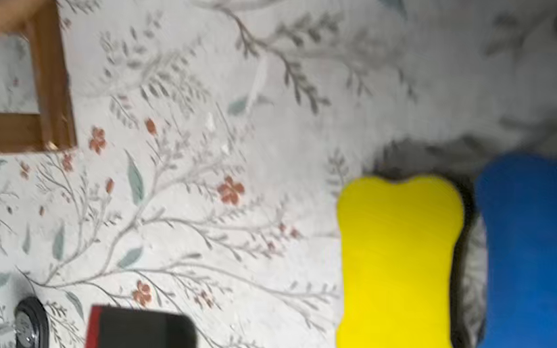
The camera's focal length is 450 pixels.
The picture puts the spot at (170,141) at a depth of 25 centimeters.
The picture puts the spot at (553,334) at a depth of 16 centimeters.
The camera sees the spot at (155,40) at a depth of 25 centimeters.
